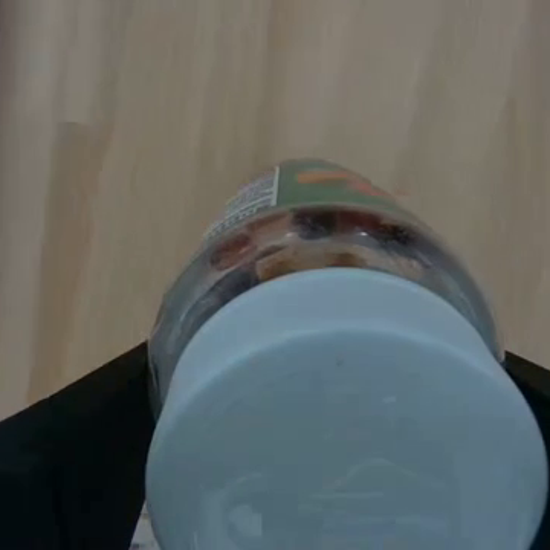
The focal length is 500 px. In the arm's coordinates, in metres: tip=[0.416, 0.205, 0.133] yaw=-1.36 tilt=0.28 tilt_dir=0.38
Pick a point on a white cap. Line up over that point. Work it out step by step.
White cap: at (350, 436)
Going straight down, the gripper lands at: (323, 365)
Offset right in the image ≈ 0.001 m
Offset up in the image ≈ 0.005 m, ignoring height (the point only appears below the landing spot because of the viewpoint)
Image right, in the arm's axes = (cos(yaw), sin(yaw)) = (cos(-1.36), sin(-1.36)) = (0.209, -0.978)
Image up, in the arm's axes = (-sin(yaw), cos(yaw)) = (0.978, 0.209)
Move = offset right · image right + offset up · image up = 0.001 · (0.209, -0.978) + 0.005 · (0.978, 0.209) = (0.005, 0.000) m
New position = tip + move = (0.416, 0.205) + (0.005, 0.000) = (0.421, 0.205) m
Length of the move = √(0.005² + 0.000²) = 0.005 m
Lined up before moving (within 0.02 m)? 0.005 < 0.02, so yes
